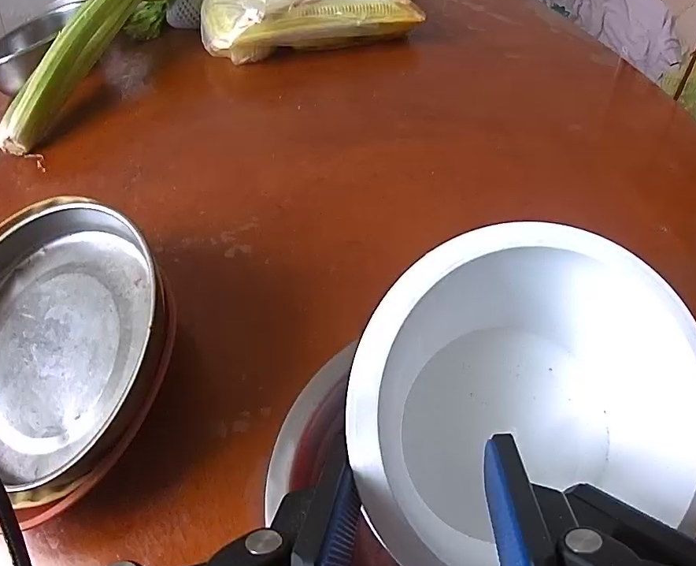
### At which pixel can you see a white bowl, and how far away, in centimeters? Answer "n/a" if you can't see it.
(537, 381), 15.2 centimetres

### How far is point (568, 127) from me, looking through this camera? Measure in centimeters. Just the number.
36.2

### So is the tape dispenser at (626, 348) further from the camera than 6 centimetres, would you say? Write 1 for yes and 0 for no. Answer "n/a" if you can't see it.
n/a

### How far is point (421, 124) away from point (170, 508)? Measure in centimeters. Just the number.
30.4

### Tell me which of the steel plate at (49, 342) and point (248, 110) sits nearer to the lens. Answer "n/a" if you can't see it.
steel plate at (49, 342)

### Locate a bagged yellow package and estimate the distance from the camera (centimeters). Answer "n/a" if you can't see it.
(309, 15), 40.6 centimetres

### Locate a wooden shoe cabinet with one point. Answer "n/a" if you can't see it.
n/a

